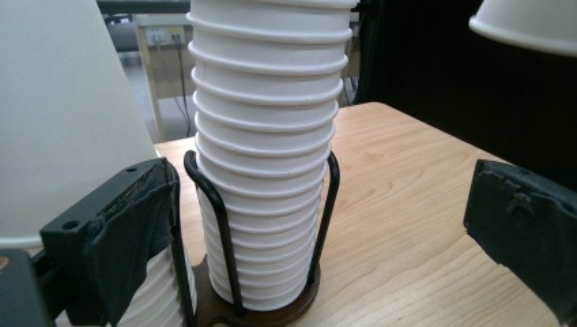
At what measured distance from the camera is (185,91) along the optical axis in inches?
61.19

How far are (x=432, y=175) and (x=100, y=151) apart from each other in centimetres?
41.7

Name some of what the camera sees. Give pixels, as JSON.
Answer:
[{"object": "black wire holder", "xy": [219, 205]}]

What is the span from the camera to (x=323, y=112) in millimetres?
158

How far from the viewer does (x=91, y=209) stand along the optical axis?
0.210 ft

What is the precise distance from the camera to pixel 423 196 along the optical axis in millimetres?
381

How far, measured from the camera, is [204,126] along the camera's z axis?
16.4 centimetres

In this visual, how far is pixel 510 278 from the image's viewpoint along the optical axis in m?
0.278

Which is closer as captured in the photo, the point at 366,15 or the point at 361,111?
the point at 361,111

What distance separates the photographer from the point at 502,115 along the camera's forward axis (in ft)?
3.432

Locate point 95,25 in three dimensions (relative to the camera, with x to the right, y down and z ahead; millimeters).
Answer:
(-78, -56, 118)

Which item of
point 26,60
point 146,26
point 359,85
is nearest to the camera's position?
point 26,60

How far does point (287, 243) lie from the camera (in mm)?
196

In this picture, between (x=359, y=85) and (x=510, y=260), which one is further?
(x=359, y=85)

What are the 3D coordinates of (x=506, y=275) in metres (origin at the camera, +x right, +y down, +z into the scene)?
(0.210, 0.108, 0.281)

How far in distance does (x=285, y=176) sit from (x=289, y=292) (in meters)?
0.113

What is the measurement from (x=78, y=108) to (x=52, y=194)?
0.116 feet

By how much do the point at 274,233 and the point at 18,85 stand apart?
140 mm
